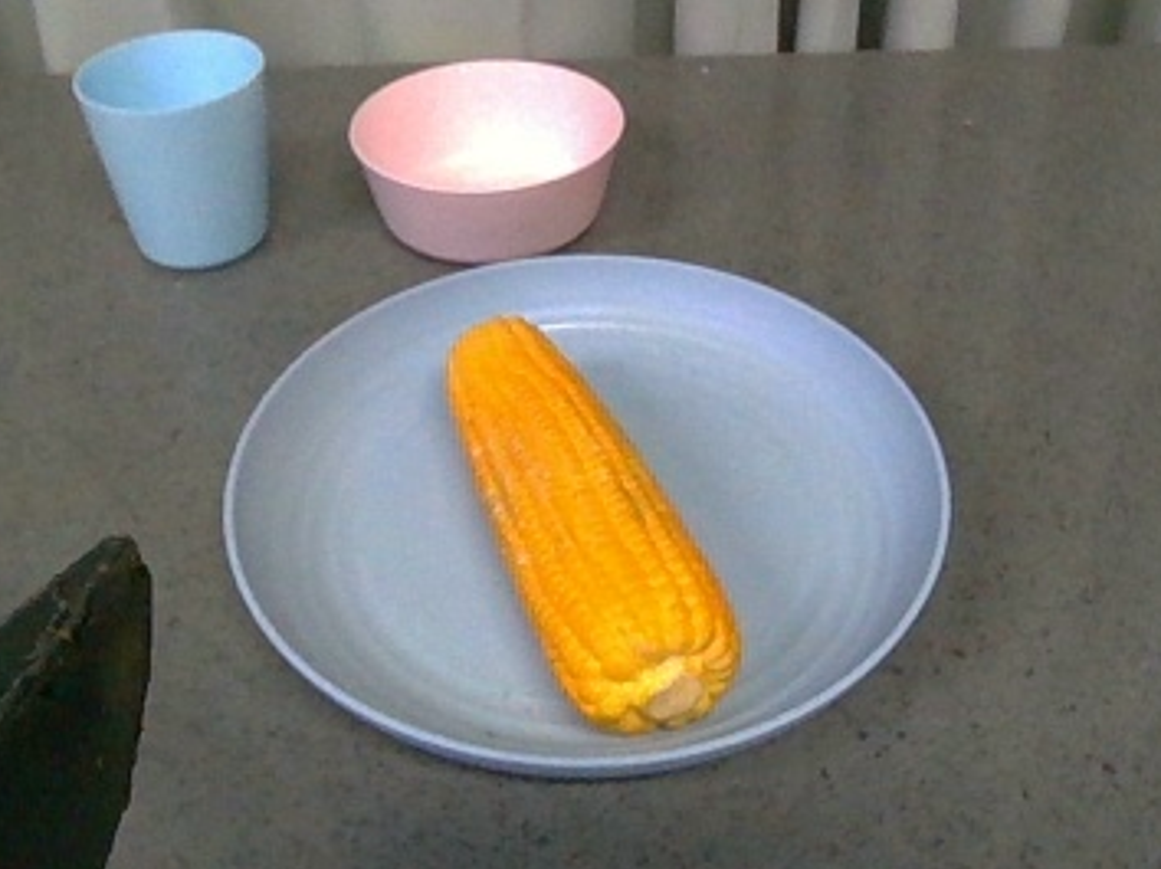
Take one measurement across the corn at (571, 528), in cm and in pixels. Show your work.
Actual size ≈ 4.9 cm
Edges: (505, 562), (658, 485)
Apparent size = √((658 - 505)² + (562 - 485)²) = 171 px
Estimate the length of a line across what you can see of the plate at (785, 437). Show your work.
Actual size ≈ 21.9 cm
Edges: (224, 516), (949, 516)
Apparent size = 949 - 224 = 725 px
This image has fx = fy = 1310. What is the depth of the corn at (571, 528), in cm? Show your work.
Depth = focal length · actual size / apparent size = 1310 · 4.9 / 171 = 37.5 cm
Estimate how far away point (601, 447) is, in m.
0.393
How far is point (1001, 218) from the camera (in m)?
0.590
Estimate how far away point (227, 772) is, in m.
0.352
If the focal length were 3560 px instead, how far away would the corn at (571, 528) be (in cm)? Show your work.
Depth = focal length · actual size / apparent size = 3560 · 4.9 / 171 = 102.0 cm
